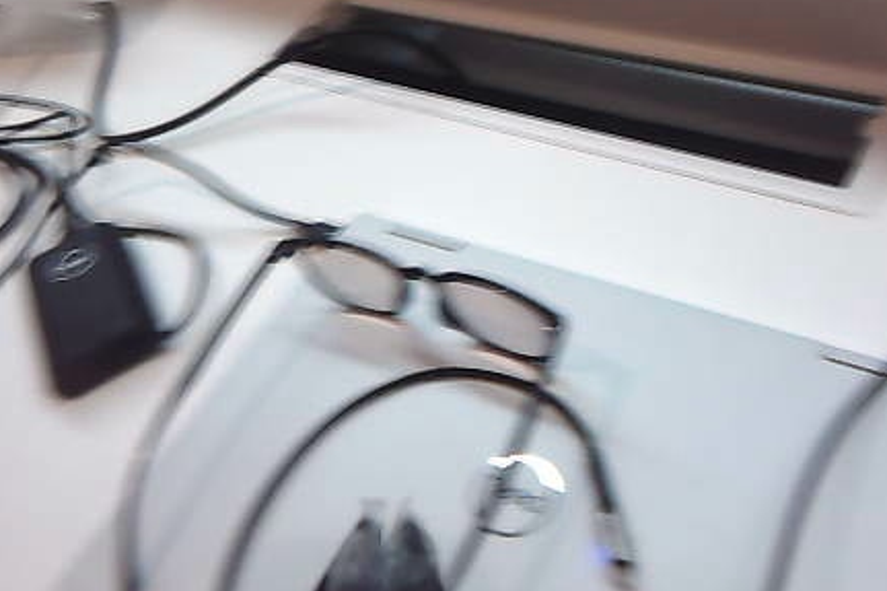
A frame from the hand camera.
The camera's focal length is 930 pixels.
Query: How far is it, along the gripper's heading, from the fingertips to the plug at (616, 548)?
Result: 0.148 meters
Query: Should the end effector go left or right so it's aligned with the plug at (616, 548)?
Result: Right
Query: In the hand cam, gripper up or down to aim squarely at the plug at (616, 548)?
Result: Down
